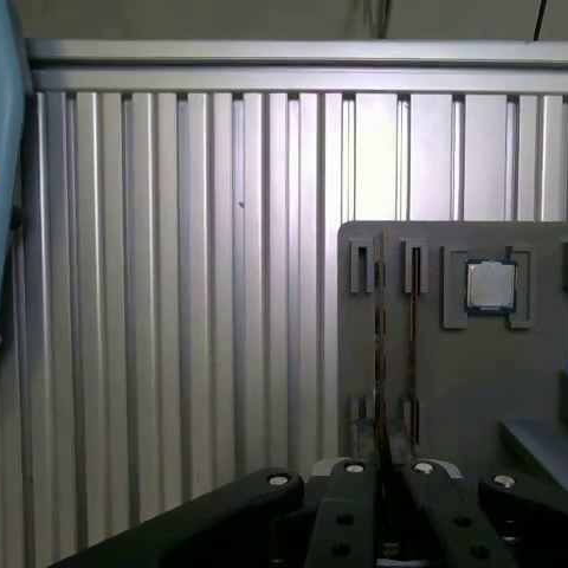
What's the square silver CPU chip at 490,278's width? 0.033m.
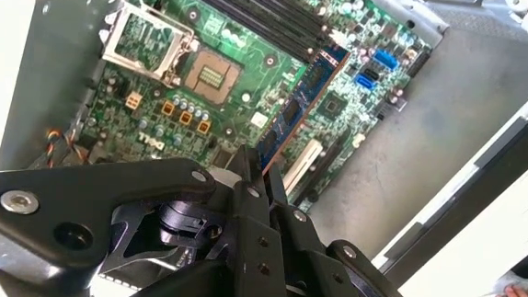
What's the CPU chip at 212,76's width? 0.039m.
